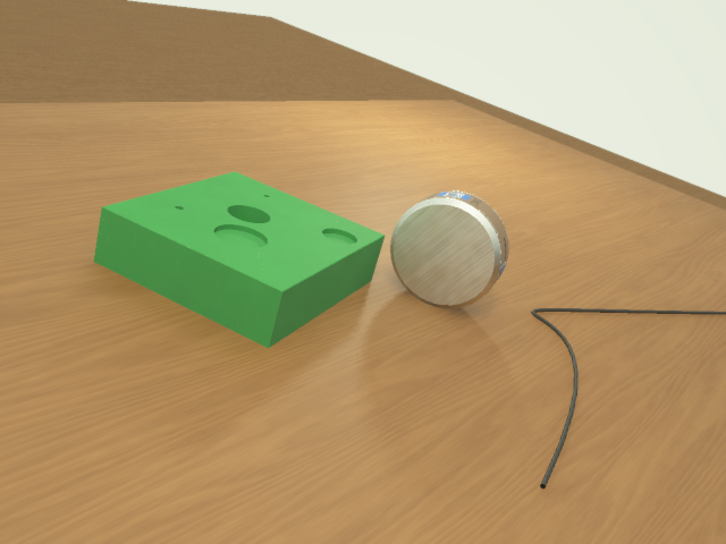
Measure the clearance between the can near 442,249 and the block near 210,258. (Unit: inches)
0.2 in

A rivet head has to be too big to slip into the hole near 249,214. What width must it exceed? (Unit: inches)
1.2 in

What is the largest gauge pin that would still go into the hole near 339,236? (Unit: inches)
1.0 in

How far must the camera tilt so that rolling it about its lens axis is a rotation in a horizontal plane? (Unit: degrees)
67°

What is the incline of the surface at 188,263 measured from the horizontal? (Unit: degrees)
90°

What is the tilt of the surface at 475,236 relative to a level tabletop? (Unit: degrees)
90°

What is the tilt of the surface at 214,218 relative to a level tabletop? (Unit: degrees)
0°

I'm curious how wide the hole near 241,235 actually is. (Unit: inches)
1.4 in

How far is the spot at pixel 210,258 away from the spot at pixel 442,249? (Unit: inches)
7.2 in

